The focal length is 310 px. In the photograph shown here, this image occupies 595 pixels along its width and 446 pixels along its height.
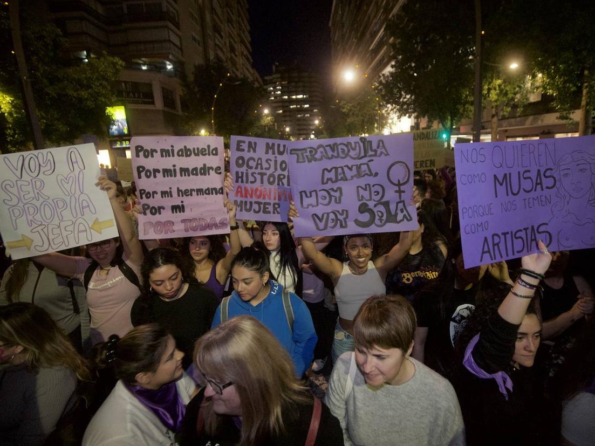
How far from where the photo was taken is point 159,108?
1504 inches

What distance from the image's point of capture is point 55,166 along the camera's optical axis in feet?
10.1

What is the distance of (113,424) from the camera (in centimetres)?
179

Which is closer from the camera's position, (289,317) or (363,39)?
(289,317)

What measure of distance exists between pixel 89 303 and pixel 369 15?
251 feet

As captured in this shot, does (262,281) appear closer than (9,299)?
Yes

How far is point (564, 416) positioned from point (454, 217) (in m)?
6.12

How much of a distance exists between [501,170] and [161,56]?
1884 inches

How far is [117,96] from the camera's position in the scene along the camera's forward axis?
30.3m

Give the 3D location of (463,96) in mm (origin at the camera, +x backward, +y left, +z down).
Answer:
(-18551, -9795, -7457)

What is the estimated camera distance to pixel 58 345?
2401 mm

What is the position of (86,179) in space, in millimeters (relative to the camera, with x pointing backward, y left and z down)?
(-3130, 2083, -426)

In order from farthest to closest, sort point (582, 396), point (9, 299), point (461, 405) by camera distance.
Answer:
point (9, 299) → point (461, 405) → point (582, 396)

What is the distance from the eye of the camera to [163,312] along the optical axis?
10.1 feet

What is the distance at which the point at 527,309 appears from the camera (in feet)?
6.76

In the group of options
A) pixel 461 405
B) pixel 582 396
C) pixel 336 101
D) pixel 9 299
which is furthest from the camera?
pixel 336 101

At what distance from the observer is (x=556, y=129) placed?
20.3m

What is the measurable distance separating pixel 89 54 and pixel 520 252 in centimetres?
4524

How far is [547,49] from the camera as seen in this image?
462 inches

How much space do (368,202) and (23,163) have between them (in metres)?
3.37

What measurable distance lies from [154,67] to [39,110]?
1106 inches

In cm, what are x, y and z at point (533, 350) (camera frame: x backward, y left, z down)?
(-203, -153, 83)

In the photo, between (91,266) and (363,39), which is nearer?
(91,266)
